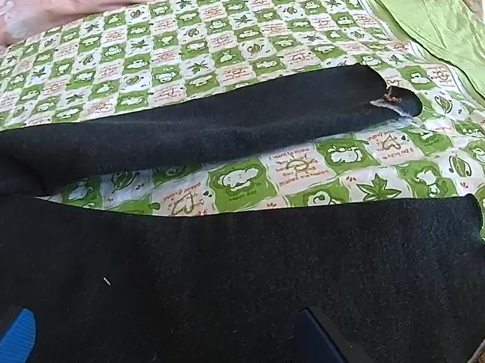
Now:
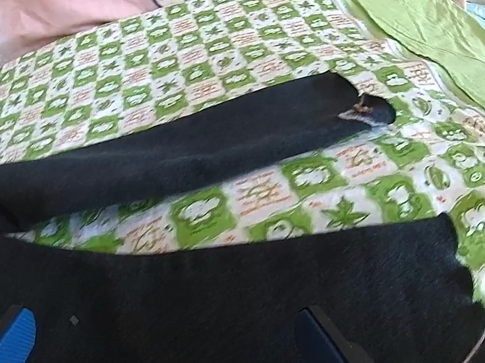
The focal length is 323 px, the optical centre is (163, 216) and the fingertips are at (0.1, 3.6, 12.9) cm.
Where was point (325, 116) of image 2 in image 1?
[356, 103]
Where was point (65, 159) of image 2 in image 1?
[99, 124]
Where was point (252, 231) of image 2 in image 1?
[293, 199]
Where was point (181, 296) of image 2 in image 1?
[225, 256]
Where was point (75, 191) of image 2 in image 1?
[109, 156]
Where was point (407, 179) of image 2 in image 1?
[434, 165]
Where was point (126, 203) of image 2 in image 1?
[162, 169]
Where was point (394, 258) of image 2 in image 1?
[428, 230]
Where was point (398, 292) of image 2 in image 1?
[432, 262]
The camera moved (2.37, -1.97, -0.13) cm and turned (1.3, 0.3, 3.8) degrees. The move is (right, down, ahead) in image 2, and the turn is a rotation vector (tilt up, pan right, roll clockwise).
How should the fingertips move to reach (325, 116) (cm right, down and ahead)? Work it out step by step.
Match in image 1: (356, 103)
Lens distortion: too large to triangulate
Depth ≈ 22.7 cm
Right of the camera ≈ 13.0 cm
Down from the camera ≈ -8.0 cm
From the fingertips = (right, down, depth) − fingertips = (13.0, -8.0, 22.7) − (0.1, 3.6, 12.9) = (12.9, -11.6, 9.8) cm
Is that point where the fingertips would close? no
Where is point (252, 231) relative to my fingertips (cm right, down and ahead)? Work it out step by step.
Match in image 1: (293, 199)
Lens distortion: too large to triangulate
Depth ≈ 18.5 cm
Right of the camera ≈ 5.3 cm
Down from the camera ≈ 0.8 cm
From the fingertips = (right, down, depth) − fingertips = (5.3, 0.8, 18.5) − (0.1, 3.6, 12.9) = (5.2, -2.8, 5.6) cm
Is that point where the fingertips would close? no
